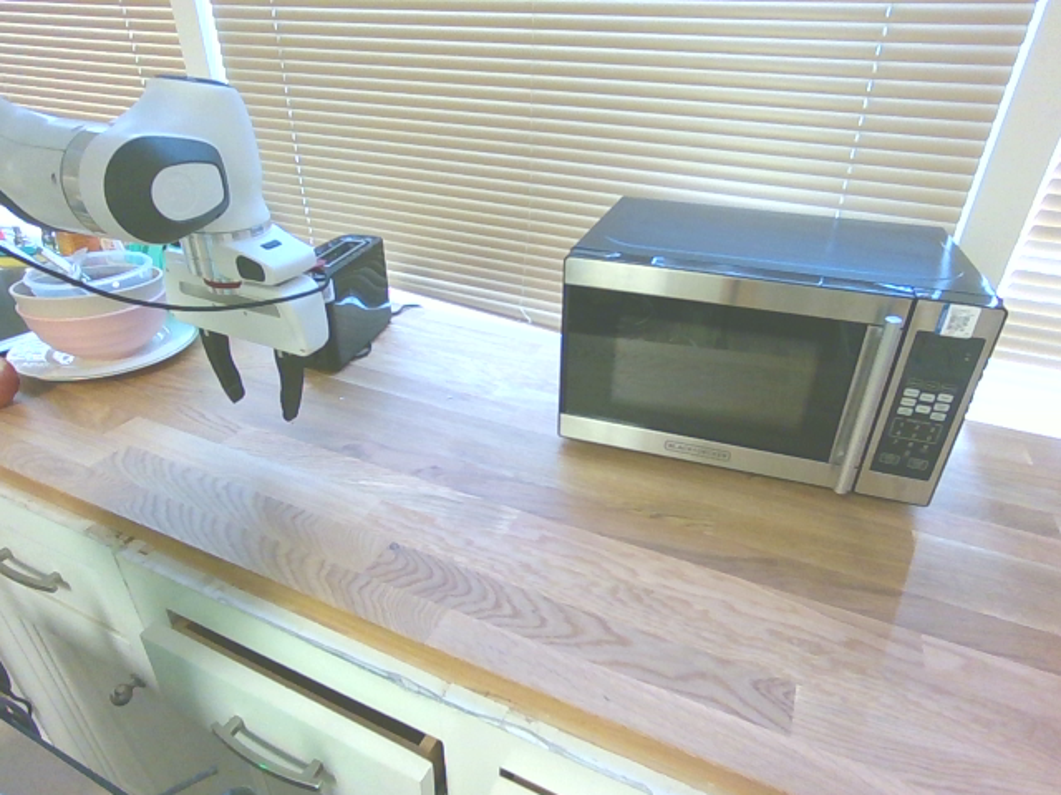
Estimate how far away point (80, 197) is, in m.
0.515
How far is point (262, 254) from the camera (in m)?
0.622
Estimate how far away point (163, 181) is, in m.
0.518
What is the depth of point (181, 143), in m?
0.532
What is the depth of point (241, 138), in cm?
59.3
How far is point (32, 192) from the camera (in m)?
0.533
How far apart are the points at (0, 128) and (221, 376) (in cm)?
30.5
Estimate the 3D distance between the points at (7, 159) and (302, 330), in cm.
25.9
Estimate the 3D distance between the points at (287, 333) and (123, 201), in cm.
18.9
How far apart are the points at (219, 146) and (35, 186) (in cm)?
14.3
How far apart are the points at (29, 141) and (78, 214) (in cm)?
7.0
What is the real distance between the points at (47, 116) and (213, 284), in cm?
18.2
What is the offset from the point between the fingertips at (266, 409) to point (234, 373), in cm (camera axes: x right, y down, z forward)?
-3.5, -4.2, -0.3
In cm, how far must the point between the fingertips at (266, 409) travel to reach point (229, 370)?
6.0
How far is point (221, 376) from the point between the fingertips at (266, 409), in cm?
6.1
